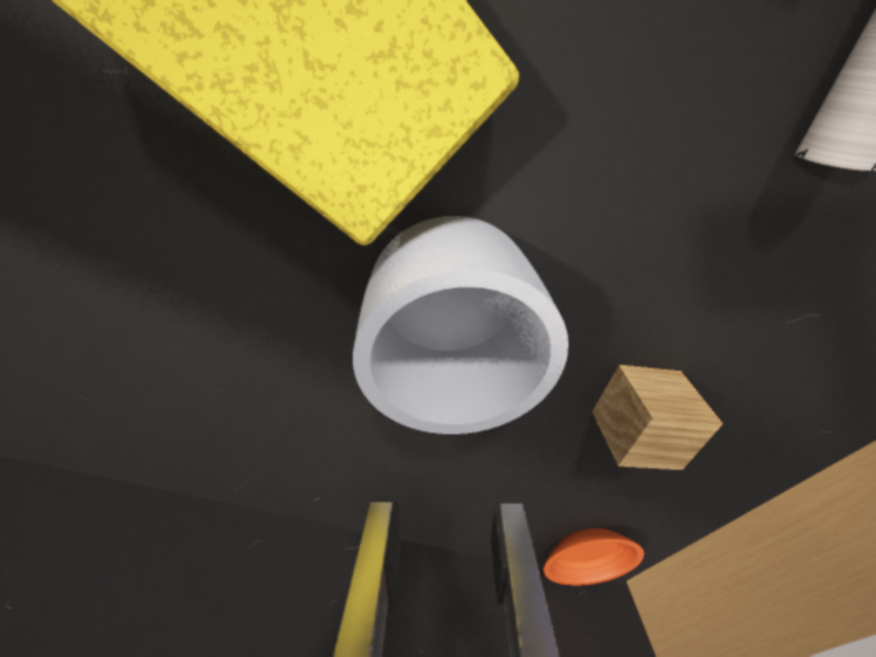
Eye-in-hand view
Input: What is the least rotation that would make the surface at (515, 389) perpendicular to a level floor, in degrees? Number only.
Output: 0
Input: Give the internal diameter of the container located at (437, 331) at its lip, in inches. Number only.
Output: 2.1
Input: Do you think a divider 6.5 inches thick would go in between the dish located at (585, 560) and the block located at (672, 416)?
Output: no
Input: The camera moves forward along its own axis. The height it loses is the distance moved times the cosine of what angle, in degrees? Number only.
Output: 37
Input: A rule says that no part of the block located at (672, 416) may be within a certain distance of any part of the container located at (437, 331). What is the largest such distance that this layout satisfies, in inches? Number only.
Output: 2.2
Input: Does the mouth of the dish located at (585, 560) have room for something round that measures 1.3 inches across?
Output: yes
